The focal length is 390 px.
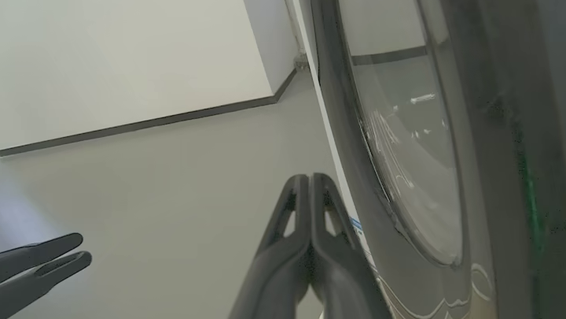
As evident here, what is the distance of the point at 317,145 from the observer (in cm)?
122.3

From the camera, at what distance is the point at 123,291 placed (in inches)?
34.99

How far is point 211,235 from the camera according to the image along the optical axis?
97.3 centimetres

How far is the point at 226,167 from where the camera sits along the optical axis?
4.156ft

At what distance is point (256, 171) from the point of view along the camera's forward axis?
1190 mm

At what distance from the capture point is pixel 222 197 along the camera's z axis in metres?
1.118

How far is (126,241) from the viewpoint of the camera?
3.490 feet
